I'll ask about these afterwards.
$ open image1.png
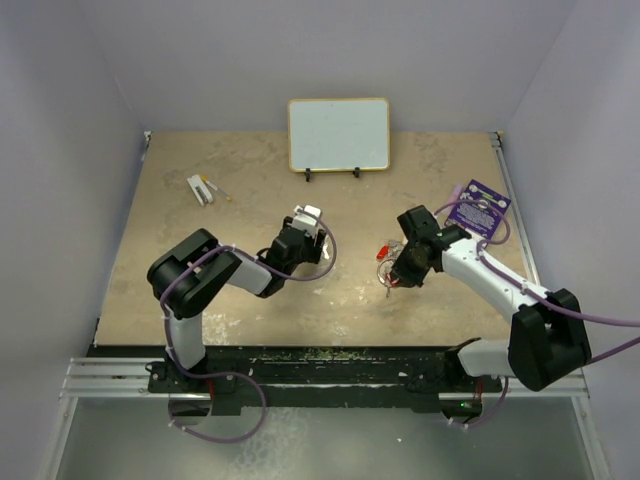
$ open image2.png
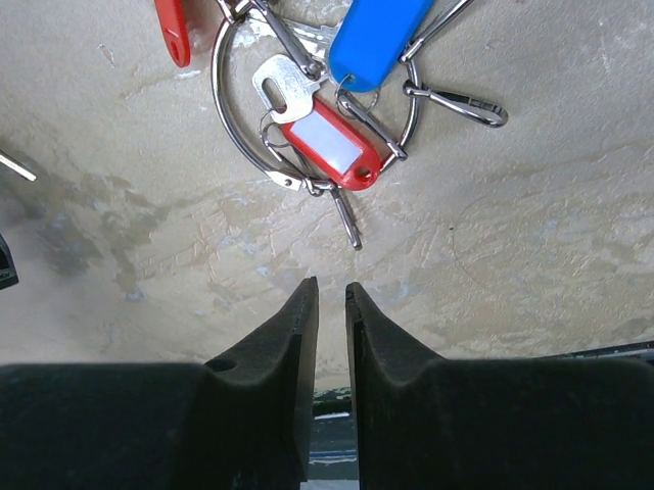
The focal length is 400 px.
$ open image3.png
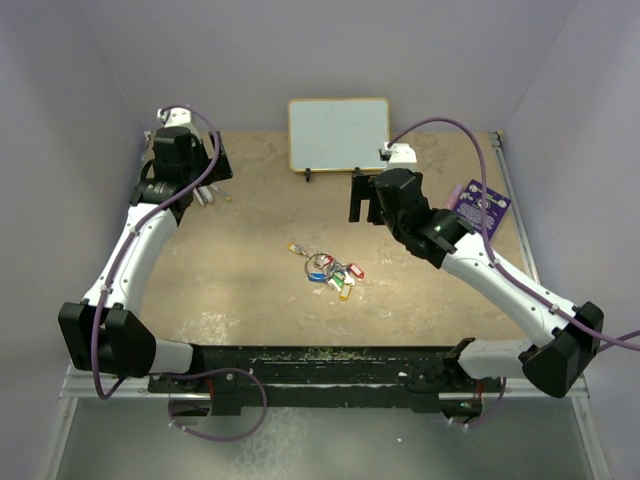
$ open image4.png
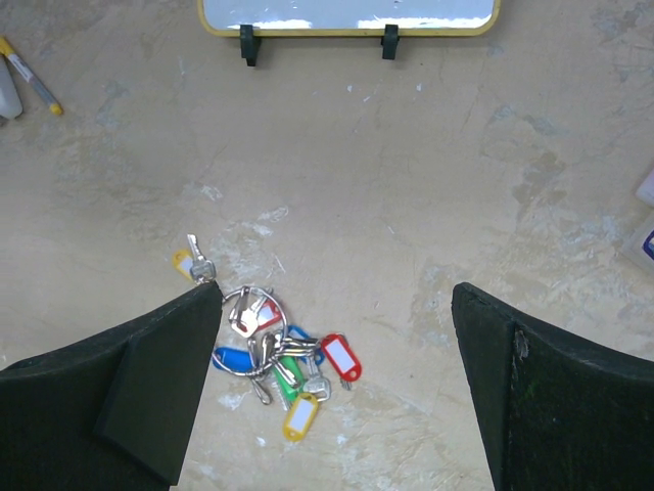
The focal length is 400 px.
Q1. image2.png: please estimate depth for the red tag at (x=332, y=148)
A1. Approx. 6.6 inches.

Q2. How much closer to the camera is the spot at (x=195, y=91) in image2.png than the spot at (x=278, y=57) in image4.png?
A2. 10.5 inches.

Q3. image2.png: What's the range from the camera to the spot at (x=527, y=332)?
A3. Approx. 8.8 inches.

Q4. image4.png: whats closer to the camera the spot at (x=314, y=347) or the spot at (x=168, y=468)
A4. The spot at (x=168, y=468).

